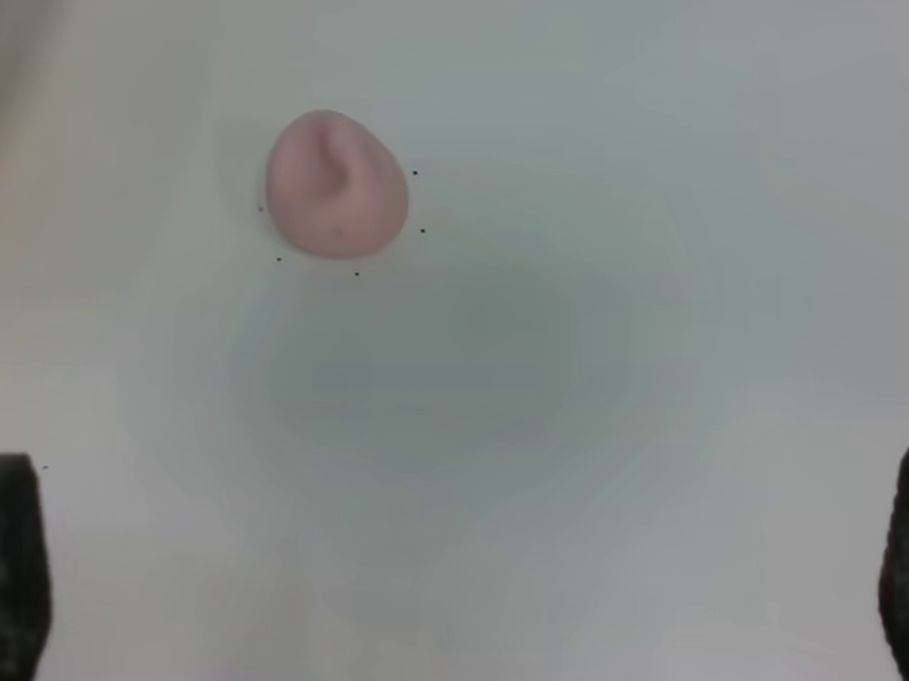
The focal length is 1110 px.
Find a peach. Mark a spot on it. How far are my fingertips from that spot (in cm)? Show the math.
Where the fingertips would meet: at (456, 521), depth ≈ 12.0 cm
Peach: at (336, 184), depth ≈ 48.2 cm
Forward = object depth - fingertip depth = 48.2 - 12.0 = 36.2 cm
Right of the fingertips ≈ -4.5 cm
Down from the fingertips ≈ -5.6 cm
Total distance = sqrt(forward^2 + right^2 + down^2) = sqrt(36.2^2 + (-4.5)^2 + (-5.6)^2) = 36.9 cm
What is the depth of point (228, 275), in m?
0.49
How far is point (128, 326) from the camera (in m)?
0.47
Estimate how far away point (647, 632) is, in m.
0.39
